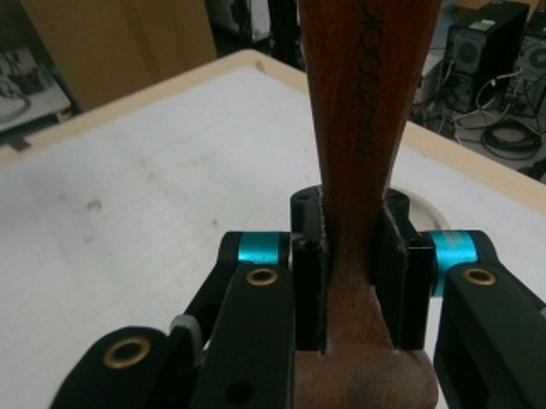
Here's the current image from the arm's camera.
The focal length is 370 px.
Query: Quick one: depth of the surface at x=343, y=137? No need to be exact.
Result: about 7 centimeters
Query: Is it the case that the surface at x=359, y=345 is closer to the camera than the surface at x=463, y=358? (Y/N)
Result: N
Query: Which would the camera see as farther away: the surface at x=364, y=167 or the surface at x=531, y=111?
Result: the surface at x=531, y=111
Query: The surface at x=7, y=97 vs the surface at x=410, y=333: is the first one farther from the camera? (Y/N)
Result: Y
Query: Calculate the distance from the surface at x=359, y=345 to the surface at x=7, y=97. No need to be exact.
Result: about 239 centimeters
